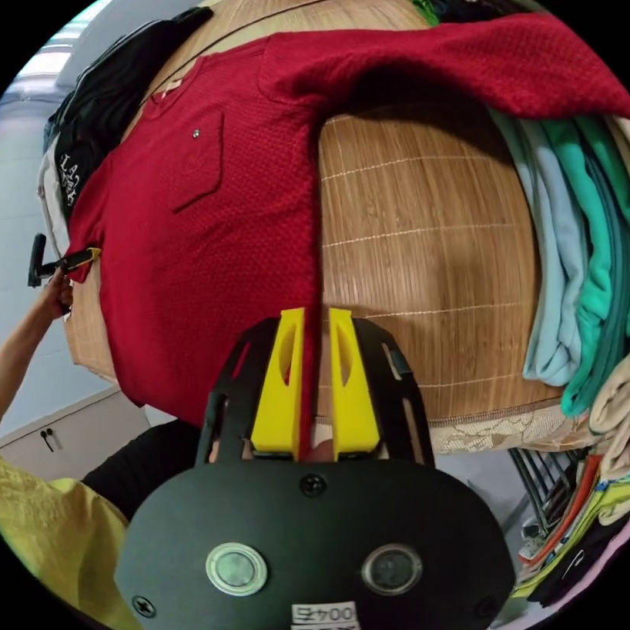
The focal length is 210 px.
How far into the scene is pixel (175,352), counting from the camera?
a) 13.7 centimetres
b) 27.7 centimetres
b

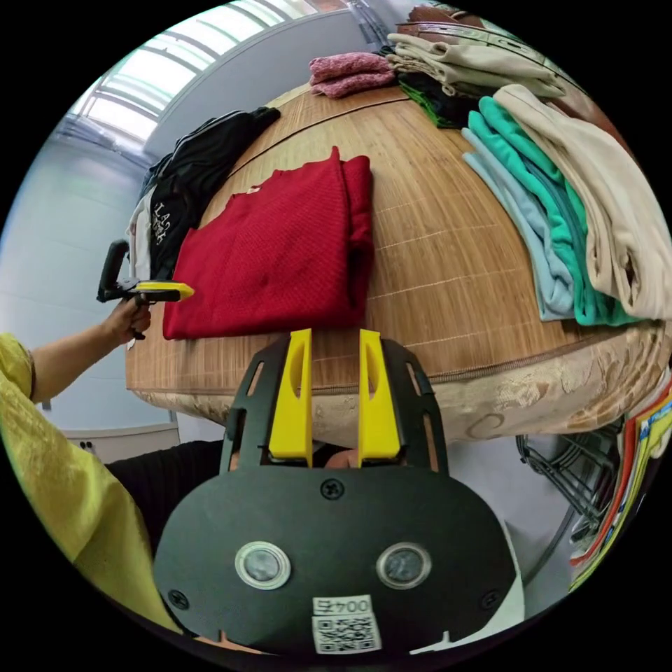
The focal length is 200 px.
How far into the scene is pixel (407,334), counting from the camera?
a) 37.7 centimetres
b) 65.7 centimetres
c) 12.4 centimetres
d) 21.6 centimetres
d

